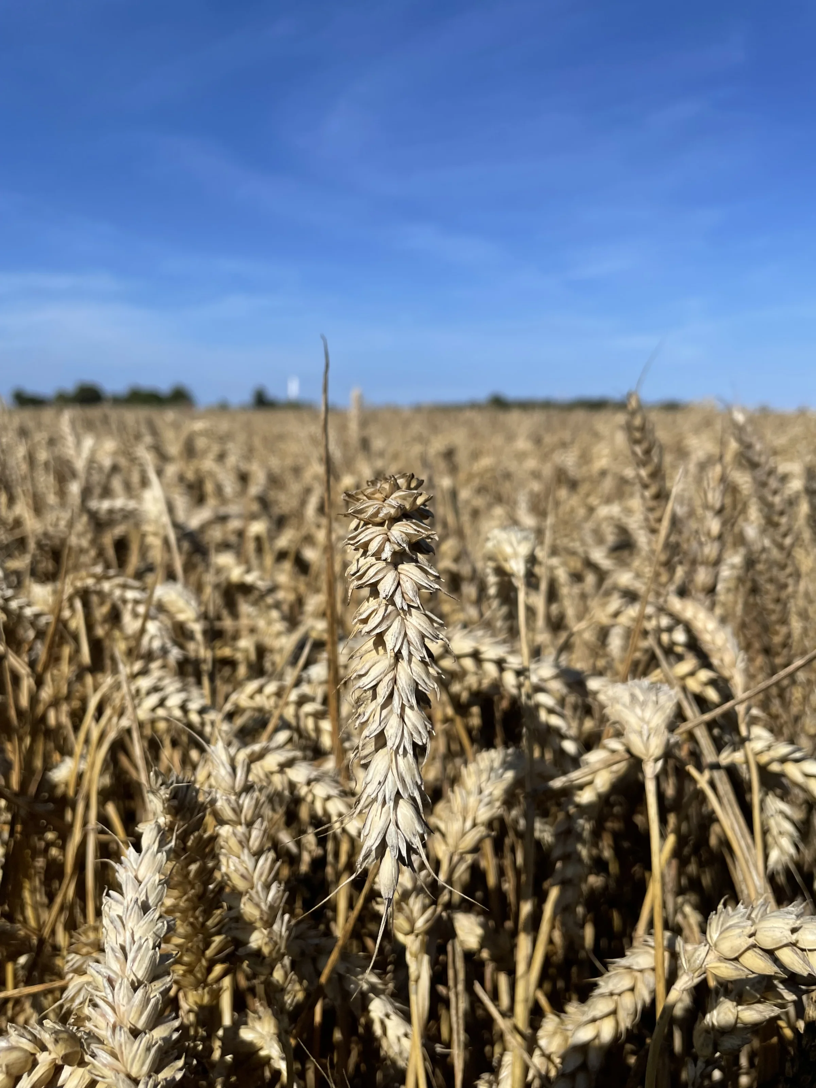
How far into the scene is the thin dry stalk at (331, 568), counting from the camera? Answer in a sentence.
It's roughly 28.3 cm from the lens.
